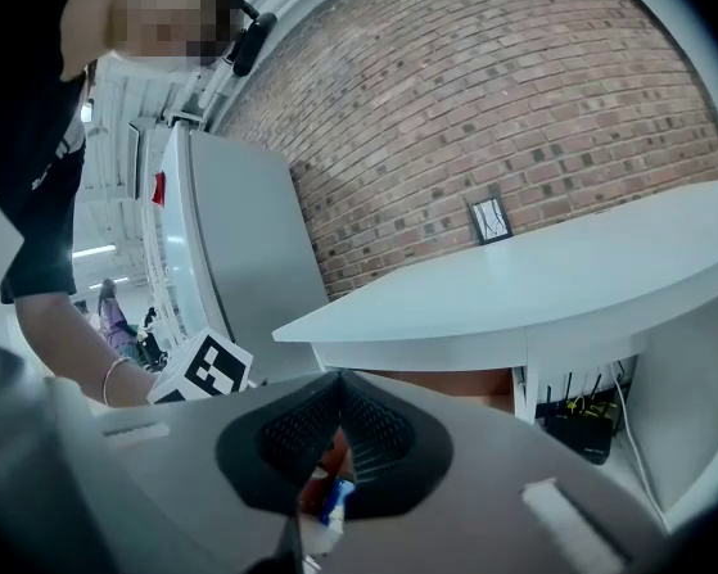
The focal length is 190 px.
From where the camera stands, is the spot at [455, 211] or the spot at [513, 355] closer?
the spot at [513, 355]
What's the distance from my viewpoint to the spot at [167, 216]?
536 millimeters
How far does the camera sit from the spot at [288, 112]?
856 millimeters
